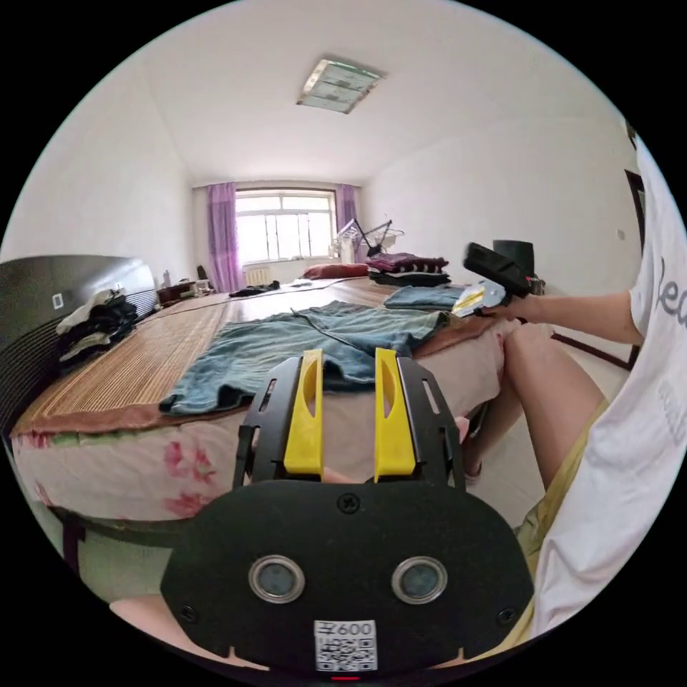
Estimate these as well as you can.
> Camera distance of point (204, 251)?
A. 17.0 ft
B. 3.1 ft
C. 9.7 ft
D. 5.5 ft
A.
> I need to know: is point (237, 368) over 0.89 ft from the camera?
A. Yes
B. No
A.
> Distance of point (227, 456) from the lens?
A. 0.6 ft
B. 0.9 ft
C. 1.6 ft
B.
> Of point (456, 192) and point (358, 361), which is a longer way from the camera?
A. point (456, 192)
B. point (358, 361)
A.
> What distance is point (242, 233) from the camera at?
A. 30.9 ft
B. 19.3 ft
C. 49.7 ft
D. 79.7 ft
B.
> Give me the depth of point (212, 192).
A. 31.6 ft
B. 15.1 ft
B.
